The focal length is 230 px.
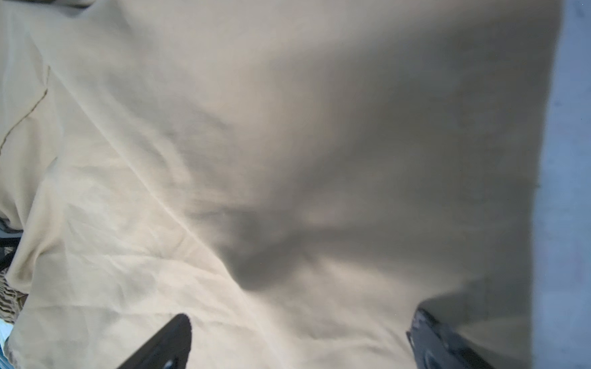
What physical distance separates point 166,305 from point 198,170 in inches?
4.36

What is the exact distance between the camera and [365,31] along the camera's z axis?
0.284ft

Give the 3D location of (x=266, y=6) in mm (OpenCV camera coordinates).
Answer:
(-12, -70, 97)

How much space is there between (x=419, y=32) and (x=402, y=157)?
4.1 cm

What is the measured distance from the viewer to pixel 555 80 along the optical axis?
0.068m

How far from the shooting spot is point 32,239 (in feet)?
0.777

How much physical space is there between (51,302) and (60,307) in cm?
1.8

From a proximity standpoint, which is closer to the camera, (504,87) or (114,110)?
(504,87)

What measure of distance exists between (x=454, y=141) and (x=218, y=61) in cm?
10.3

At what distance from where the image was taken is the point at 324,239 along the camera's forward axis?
0.347ft

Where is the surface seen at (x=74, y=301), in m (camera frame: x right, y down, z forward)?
(-0.233, 0.116, 0.234)

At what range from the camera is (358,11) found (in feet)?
0.283

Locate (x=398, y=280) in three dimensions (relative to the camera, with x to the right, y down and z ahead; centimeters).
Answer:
(4.4, 3.8, 9.5)

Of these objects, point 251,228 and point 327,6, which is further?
point 251,228

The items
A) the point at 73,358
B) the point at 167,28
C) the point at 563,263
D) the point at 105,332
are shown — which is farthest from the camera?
the point at 73,358

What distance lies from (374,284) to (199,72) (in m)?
0.122

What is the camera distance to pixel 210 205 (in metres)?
0.116

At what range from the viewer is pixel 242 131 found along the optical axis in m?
0.108

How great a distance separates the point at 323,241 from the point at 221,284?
7.3 cm

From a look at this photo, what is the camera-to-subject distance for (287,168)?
10.6 centimetres

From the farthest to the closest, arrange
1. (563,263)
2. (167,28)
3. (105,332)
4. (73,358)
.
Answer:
(73,358) → (105,332) → (167,28) → (563,263)

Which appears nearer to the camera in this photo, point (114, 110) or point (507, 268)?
point (507, 268)

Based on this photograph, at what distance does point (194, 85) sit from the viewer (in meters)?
0.110
